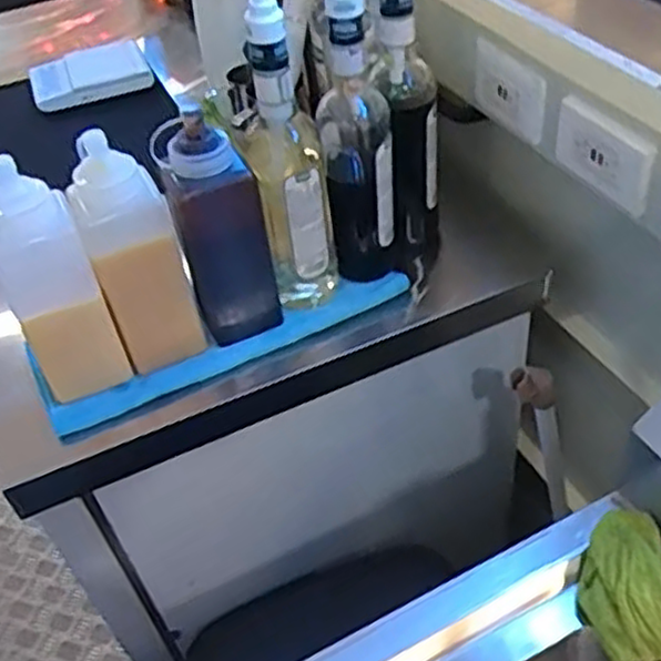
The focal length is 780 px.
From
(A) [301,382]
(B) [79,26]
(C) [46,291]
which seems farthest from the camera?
(B) [79,26]

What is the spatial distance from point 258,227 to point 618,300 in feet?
1.469

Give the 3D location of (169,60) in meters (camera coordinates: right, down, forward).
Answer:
(-0.370, -0.621, 1.823)

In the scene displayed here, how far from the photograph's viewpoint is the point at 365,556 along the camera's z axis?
1.094 meters

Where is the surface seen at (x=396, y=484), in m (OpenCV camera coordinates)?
(0.088, 0.203, 1.028)

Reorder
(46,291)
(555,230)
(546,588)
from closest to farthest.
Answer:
(546,588) < (46,291) < (555,230)

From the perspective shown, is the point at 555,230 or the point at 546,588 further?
the point at 555,230

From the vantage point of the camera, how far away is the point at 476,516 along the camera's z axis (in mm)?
1135

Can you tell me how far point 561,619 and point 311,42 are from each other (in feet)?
2.456

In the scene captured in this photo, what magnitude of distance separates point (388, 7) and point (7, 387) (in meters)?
1.603

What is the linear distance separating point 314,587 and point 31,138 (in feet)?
2.929

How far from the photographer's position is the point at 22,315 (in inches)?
29.03

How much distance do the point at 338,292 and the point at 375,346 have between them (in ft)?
0.277

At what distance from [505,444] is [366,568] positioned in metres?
0.265

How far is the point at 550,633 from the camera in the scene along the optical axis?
1.897 ft

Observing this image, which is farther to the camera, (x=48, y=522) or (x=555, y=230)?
(x=555, y=230)

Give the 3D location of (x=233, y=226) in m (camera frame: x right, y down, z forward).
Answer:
(-0.095, -0.102, 0.775)

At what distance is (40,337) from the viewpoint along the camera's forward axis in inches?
30.07

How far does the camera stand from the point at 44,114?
1.317m

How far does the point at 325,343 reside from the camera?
0.842 meters

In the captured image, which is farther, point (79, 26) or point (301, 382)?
point (79, 26)

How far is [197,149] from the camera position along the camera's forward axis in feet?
2.343

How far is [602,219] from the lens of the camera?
2.926ft
